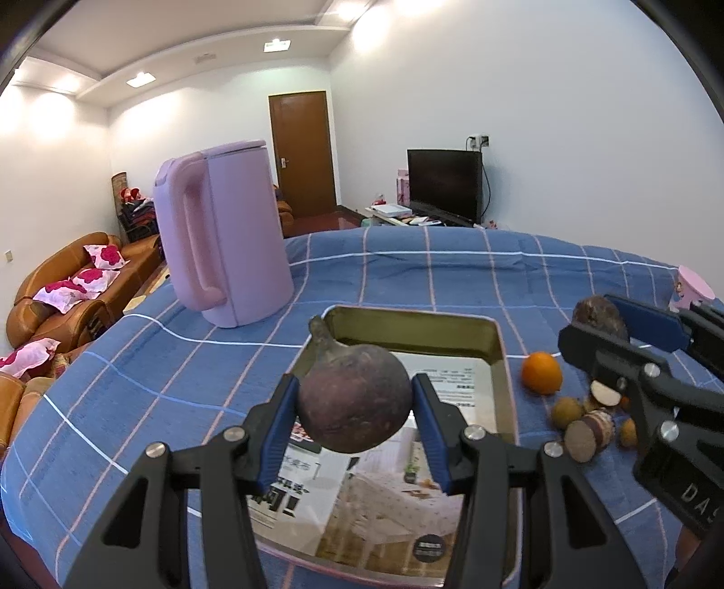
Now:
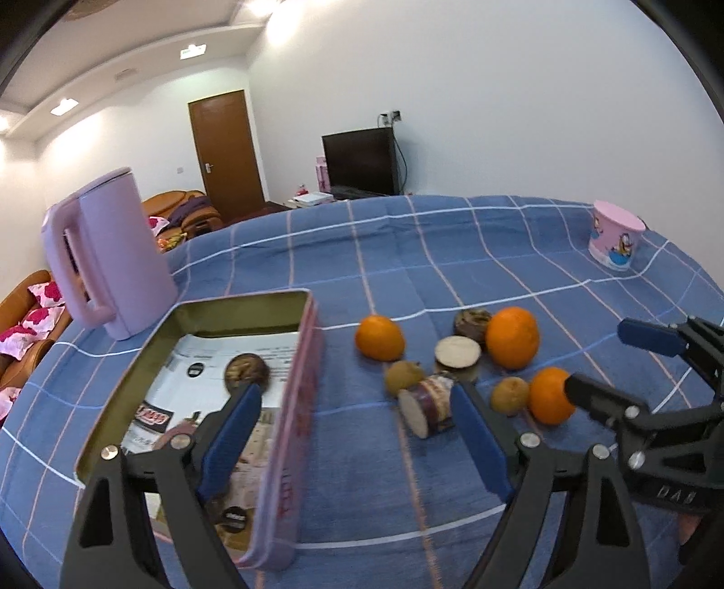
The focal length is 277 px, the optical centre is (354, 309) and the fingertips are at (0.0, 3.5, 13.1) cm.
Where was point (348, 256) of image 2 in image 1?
[484, 285]
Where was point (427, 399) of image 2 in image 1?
[597, 429]
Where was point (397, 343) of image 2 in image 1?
[558, 378]
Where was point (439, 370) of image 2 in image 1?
[596, 406]
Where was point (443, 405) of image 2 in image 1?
[606, 434]
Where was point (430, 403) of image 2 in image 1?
[599, 432]
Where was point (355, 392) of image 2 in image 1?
[526, 421]
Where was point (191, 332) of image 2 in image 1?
[335, 337]
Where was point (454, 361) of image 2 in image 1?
[605, 400]
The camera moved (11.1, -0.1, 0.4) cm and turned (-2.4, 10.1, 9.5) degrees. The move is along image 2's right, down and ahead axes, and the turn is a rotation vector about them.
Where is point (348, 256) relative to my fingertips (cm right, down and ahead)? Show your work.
Match in image 1: (484, 285)
Lens distortion: too large to triangulate
Estimated depth ≈ 35.3 cm
Right of the camera ≈ -0.8 cm
Down from the camera ≈ -6.9 cm
Offset = (right, down, depth) − fingertips = (-0.8, -6.9, 35.3) − (0.0, 3.5, 13.1) = (-0.8, -10.4, 22.2) cm
Would closing now pinch that exact spot? no
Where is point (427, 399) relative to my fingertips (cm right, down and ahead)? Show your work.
Match in image 1: (597, 429)
Lens distortion: too large to triangulate
Estimated depth ≈ 14.5 cm
Right of the camera ≈ 4.1 cm
Down from the camera ≈ 5.0 cm
Offset = (right, down, depth) − fingertips = (4.1, 5.0, 14.5) − (0.0, 3.5, 13.1) = (4.1, 1.5, 1.4) cm
Would closing now pinch that exact spot? maybe
